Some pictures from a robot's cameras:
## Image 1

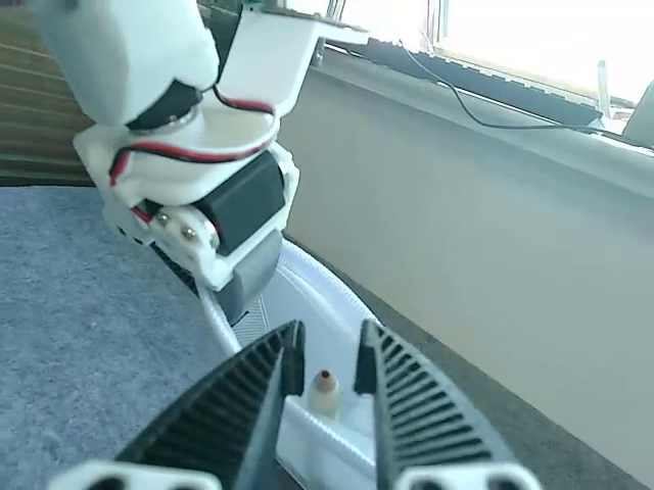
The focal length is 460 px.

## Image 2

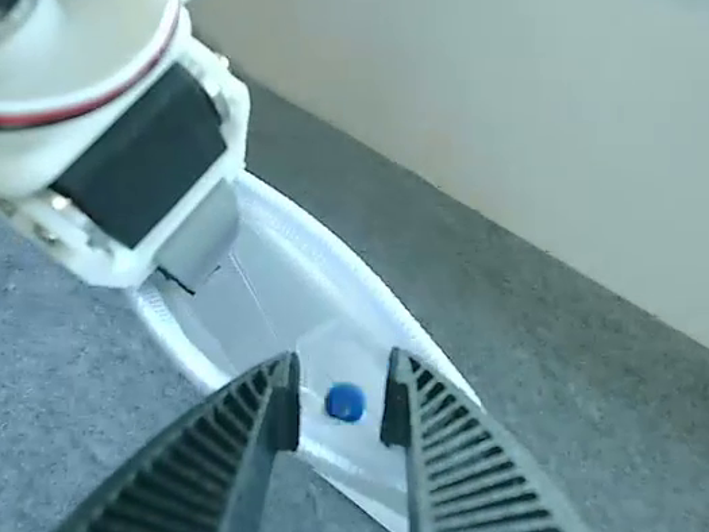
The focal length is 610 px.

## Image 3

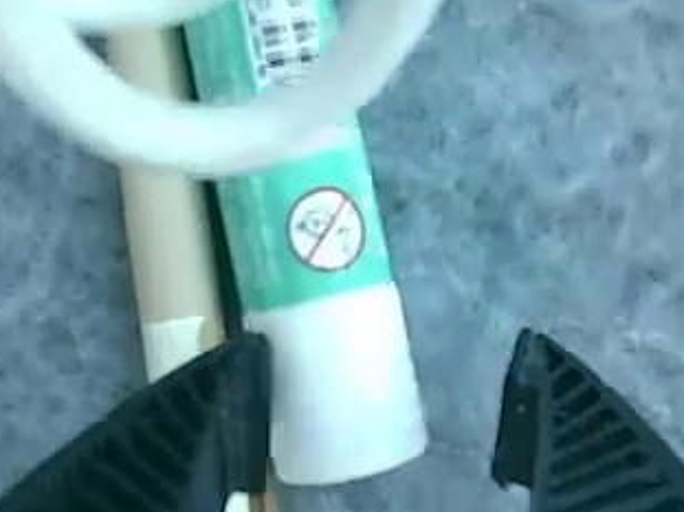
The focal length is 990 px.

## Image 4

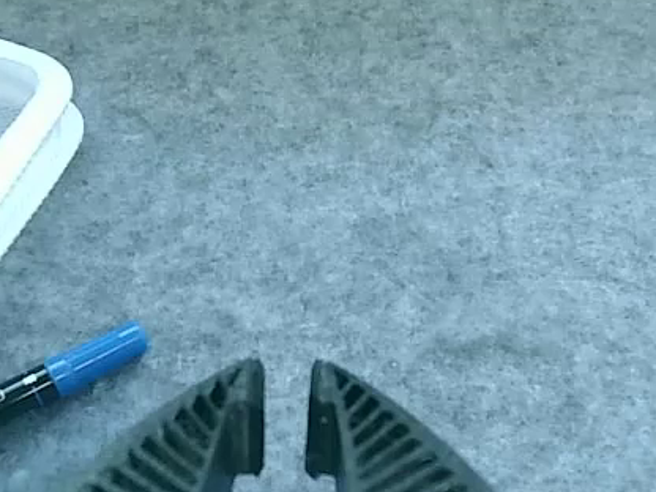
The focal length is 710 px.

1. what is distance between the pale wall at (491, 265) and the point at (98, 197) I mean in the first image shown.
51.7 cm.
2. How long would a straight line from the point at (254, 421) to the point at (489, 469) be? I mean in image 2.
4.0 cm.
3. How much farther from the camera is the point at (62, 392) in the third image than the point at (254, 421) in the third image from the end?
2.9 cm.
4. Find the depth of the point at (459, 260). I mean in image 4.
21.3 cm.
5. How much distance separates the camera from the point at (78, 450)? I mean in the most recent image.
17.6 cm.
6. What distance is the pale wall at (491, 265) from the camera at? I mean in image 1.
51.3 cm.
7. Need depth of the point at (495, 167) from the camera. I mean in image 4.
23.4 cm.
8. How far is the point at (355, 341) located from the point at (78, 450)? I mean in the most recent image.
7.7 cm.
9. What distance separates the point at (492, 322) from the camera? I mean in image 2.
42.7 cm.
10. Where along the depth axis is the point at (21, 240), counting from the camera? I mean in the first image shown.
48.2 cm.
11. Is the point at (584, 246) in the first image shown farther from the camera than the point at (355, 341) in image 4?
Yes.
